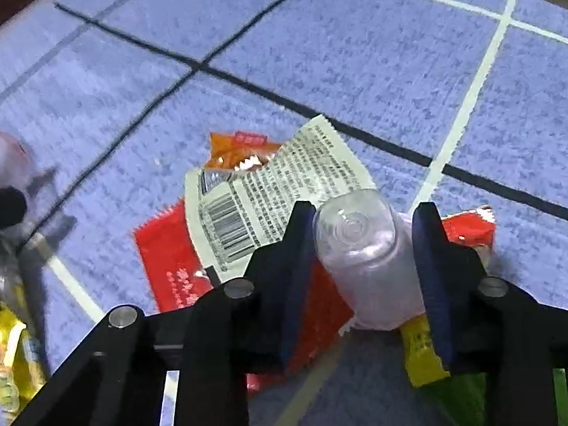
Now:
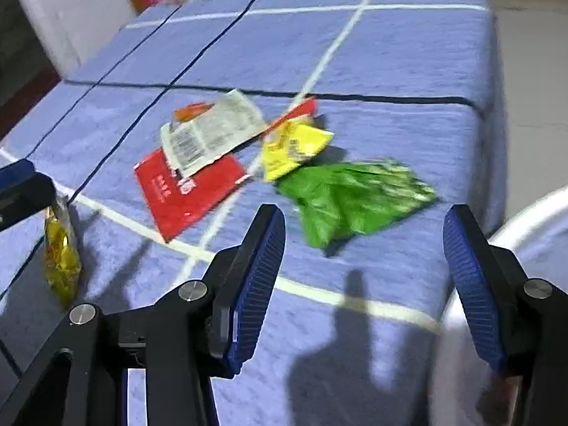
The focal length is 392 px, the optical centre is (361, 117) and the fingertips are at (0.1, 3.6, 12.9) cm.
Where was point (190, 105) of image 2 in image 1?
[239, 131]
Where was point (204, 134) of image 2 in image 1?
[263, 211]
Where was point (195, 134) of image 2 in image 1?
[244, 209]
